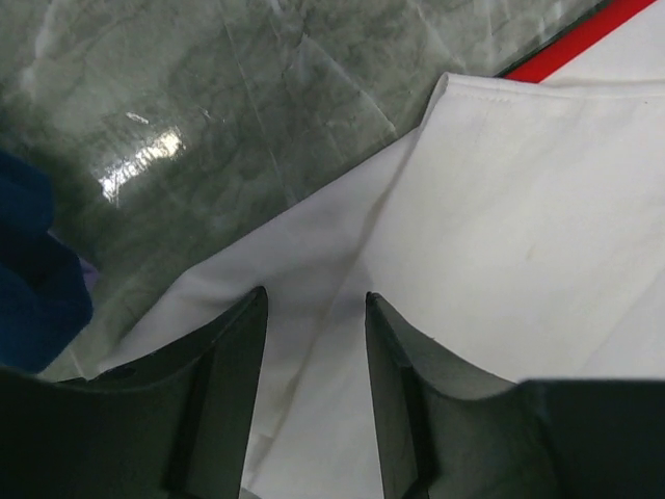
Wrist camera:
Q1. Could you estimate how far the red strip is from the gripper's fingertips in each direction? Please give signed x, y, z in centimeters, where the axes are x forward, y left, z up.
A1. (-0.6, -8.9, 8.9)

